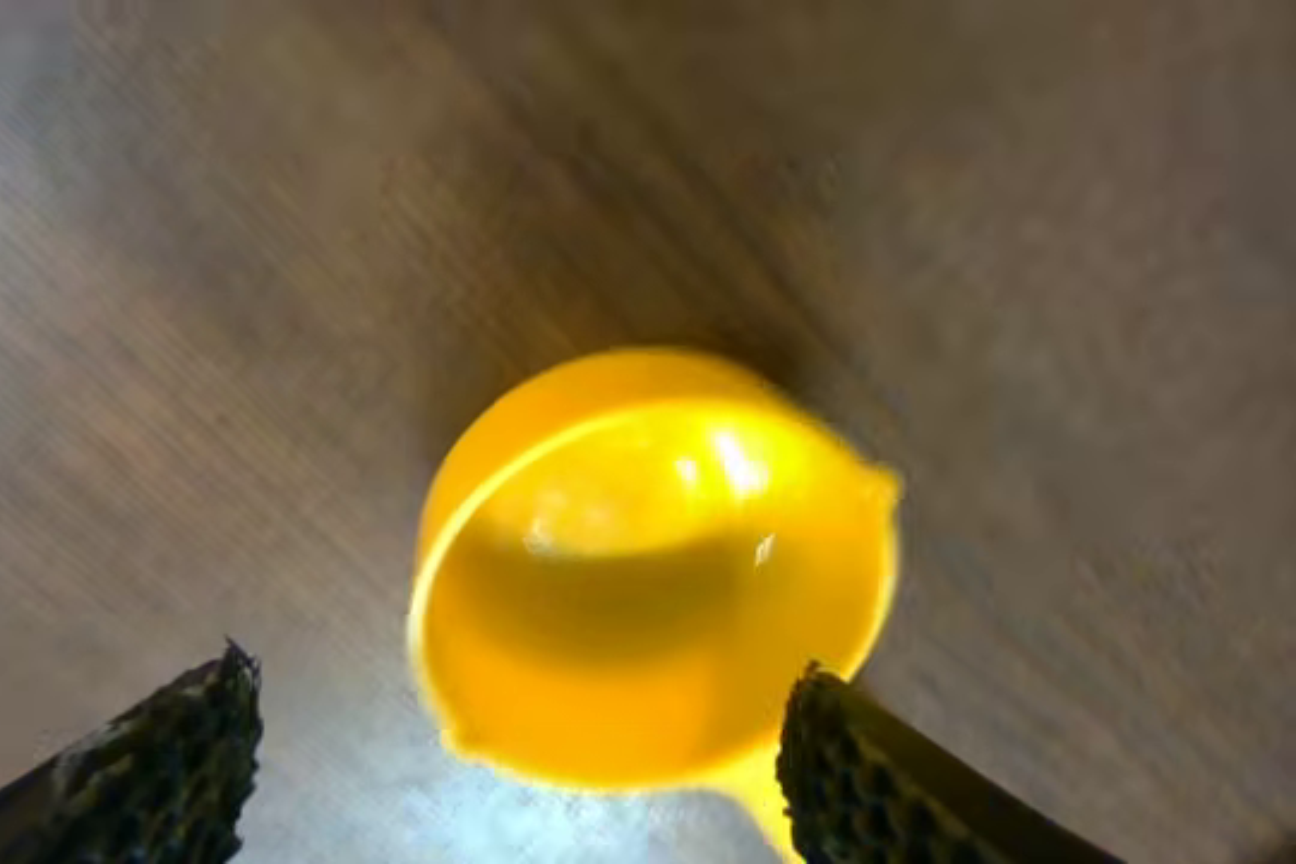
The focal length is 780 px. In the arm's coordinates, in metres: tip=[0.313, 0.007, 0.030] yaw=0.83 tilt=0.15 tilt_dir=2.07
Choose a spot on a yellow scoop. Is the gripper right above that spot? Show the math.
Yellow scoop: pixel (654, 577)
Spot straight below the gripper: (518, 580)
Error right in the image ≈ 0.023 m
Error up in the image ≈ -0.001 m
Image right, in the arm's axes = (cos(yaw), sin(yaw)) = (cos(0.83), sin(0.83)) = (0.675, 0.738)
Image up, in the arm's axes = (-sin(yaw), cos(yaw)) = (-0.738, 0.675)
Move = error right × image right + error up × image up = 0.023 × (0.675, 0.738) + (-0.001) × (-0.738, 0.675) = (0.016, 0.016) m
New position = tip + move = (0.313, 0.007) + (0.016, 0.016) = (0.329, 0.023) m
Distance to move = √(0.016² + 0.016²) = 0.023 m
Lined up (within 0.02 m)? 0.023 ≥ 0.02, so no
